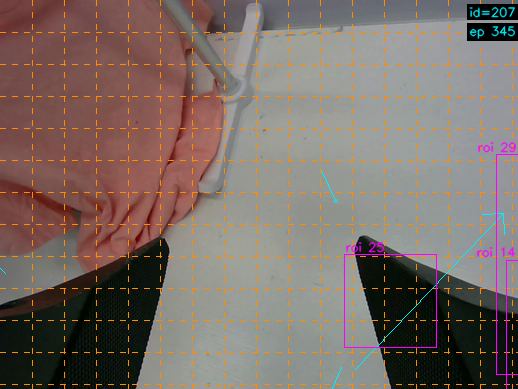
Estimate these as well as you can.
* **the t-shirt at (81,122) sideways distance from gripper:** 10.4 in to the left
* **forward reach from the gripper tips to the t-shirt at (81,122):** 11.6 in
